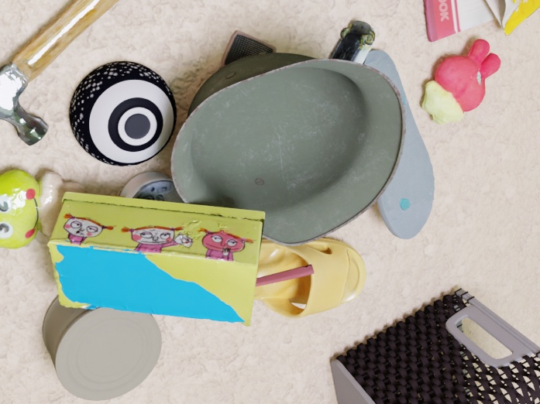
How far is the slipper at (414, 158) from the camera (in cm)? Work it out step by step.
Opposite edges: (385, 52), (401, 238)
True size across the view ~ 26.0 cm
Size in pixels = sqrt((401 - 385)**2 + (238 - 52)**2) = 187 px
Focal length ~ 710 px
Depth = focal length * true size / size in pixels = 710 * 26.0 / 187 = 98.7 cm
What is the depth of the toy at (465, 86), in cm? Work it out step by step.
Opposite edges: (485, 40), (436, 122)
True size across the view ~ 13.7 cm
Size in pixels = sqrt((485 - 436)**2 + (122 - 40)**2) = 96 px
Depth = focal length * true size / size in pixels = 710 * 13.7 / 96 = 101.3 cm
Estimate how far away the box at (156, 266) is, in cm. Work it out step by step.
Opposite edges: (48, 247), (257, 269)
True size across the view ~ 23.0 cm
Size in pixels = sqrt((257 - 48)**2 + (269 - 247)**2) = 210 px
Depth = focal length * true size / size in pixels = 710 * 23.0 / 210 = 77.8 cm
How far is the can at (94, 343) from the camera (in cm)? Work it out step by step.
Opposite edges: (43, 339), (161, 339)
True size across the view ~ 14.1 cm
Size in pixels = 161 - 43 = 118 px
Depth = focal length * true size / size in pixels = 710 * 14.1 / 118 = 84.8 cm
